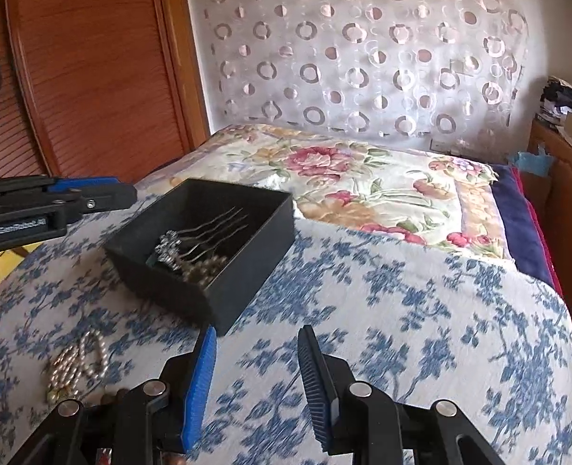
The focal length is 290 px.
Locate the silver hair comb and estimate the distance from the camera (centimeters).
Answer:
(196,236), 28.5 centimeters

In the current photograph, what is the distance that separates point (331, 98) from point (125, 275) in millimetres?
1977

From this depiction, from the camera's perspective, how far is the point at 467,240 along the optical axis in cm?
70.4

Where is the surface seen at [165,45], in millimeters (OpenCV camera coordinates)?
(-516, -877, 1042)

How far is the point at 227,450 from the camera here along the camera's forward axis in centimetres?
13.6

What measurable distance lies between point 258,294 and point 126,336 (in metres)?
0.120

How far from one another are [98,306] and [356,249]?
25.9 centimetres

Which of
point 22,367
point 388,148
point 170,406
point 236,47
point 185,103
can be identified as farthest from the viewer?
point 236,47

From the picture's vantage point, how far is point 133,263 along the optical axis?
20.1 cm

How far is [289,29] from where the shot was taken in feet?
5.414

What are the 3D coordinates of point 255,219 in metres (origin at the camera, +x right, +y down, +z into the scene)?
(-0.030, -0.013, 0.281)

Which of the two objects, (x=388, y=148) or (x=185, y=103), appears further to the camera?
(x=185, y=103)

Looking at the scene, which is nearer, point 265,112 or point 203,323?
point 203,323

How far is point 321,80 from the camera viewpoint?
1.824 meters

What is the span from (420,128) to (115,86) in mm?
1806

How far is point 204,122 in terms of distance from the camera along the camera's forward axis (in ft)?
7.372

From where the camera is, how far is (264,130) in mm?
1375

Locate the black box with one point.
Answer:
[253, 255]

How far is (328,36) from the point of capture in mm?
1608
